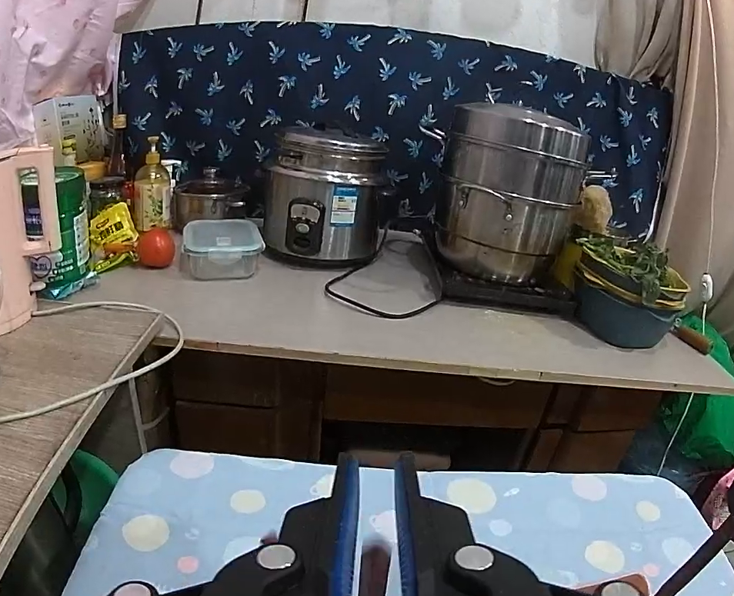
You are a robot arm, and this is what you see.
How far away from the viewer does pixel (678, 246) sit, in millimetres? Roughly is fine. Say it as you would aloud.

One thousand forty-seven millimetres.

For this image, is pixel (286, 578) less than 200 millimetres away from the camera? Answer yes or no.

Yes.

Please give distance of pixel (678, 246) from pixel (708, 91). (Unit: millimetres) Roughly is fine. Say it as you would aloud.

Four hundred twenty-eight millimetres.

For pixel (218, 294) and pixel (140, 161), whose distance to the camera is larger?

Pixel (140, 161).

